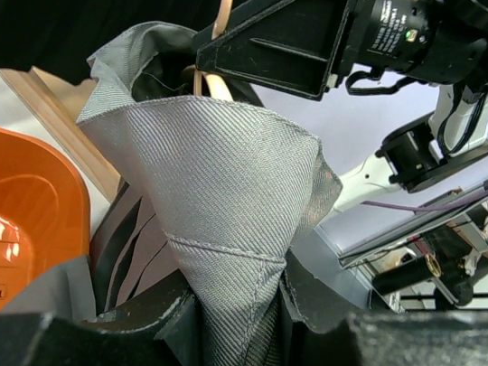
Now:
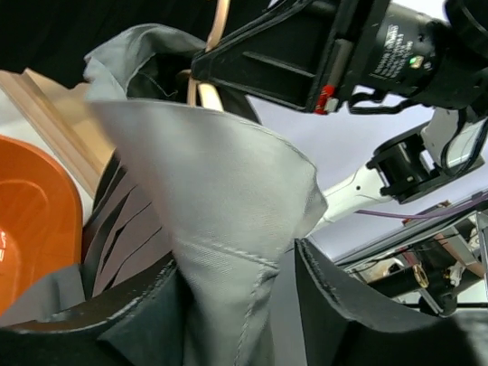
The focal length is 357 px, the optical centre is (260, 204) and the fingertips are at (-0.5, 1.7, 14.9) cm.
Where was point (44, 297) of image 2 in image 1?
[55, 287]
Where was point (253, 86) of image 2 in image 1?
[262, 75]
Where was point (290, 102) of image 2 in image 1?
[302, 90]
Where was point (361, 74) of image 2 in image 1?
[358, 49]
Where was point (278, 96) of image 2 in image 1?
[289, 84]
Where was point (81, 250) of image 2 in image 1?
[90, 242]
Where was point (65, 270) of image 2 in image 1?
[73, 261]
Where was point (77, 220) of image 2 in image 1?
[84, 213]
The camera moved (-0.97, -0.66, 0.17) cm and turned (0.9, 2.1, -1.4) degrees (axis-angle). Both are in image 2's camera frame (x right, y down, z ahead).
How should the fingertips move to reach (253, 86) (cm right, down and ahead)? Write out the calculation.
In image 1: (262, 75)
Lens distortion: small
Without the rotation = (262, 75) rotated by (-0.9, -2.1, 1.4) degrees = (252, 81)
Disparity in y = 81 - 86 = -5 px, too small to triangulate
Depth ~ 23.4 cm
Right of the camera = (x - centre x) * depth / focal length = (253 - 260) * 23.4 / 357 = -0.5 cm
Down from the camera = (y - centre y) * depth / focal length = (86 - 204) * 23.4 / 357 = -7.7 cm
From the fingertips = (right, down, depth) - fingertips = (-0.5, -7.7, 23.4) - (-0.5, 1.7, 14.9) = (0.0, -9.4, 8.5) cm
Between the fingers? no
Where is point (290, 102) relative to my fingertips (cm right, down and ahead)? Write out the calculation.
In image 1: (302, 90)
Lens distortion: small
Without the rotation = (302, 90) rotated by (-0.9, -2.1, 1.4) degrees = (291, 97)
Disparity in y = 97 - 102 = -5 px, too small to triangulate
Depth ~ 24.0 cm
Right of the camera = (x - centre x) * depth / focal length = (290 - 260) * 24.0 / 357 = 2.0 cm
Down from the camera = (y - centre y) * depth / focal length = (102 - 204) * 24.0 / 357 = -6.9 cm
From the fingertips = (right, down, depth) - fingertips = (2.0, -6.9, 24.0) - (-0.5, 1.7, 14.9) = (2.5, -8.6, 9.1) cm
Between the fingers? no
